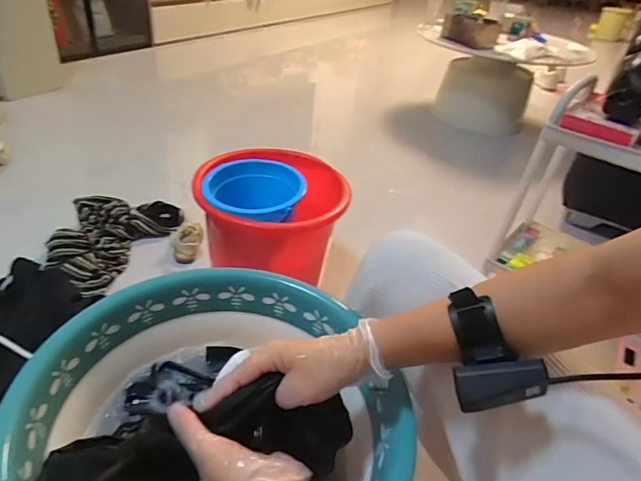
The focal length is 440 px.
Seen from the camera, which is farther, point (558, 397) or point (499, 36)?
point (499, 36)

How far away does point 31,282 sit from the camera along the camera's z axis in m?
0.973

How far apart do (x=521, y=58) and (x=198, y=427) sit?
2208 mm

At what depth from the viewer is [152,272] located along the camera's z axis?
3.689ft

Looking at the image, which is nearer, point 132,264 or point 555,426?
point 555,426

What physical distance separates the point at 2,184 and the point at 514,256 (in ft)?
5.307

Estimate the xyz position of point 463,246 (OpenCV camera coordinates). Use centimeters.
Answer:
(69.4, 3.1, 223.4)

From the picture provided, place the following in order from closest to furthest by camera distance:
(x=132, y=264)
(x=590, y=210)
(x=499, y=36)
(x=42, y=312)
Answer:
1. (x=42, y=312)
2. (x=132, y=264)
3. (x=590, y=210)
4. (x=499, y=36)

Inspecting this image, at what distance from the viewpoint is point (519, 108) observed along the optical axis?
7.641ft

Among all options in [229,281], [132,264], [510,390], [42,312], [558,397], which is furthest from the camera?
[132,264]

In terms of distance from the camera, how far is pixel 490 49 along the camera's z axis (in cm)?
200.8

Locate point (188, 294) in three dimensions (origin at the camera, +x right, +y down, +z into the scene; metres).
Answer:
(-0.168, 0.068, 0.552)

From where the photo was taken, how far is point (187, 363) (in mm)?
565

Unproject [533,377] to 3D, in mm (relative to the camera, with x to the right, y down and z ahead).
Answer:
(167, 108, 363)

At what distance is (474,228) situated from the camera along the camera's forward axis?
2.237 metres

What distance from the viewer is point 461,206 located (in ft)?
7.381

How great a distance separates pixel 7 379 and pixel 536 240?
1051 millimetres

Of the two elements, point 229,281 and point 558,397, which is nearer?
point 558,397

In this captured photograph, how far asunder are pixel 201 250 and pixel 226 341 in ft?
2.043

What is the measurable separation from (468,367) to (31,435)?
394 millimetres

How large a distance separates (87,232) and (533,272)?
43.40 inches

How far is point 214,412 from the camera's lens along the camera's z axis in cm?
38.7

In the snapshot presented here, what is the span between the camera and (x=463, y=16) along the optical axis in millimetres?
2017
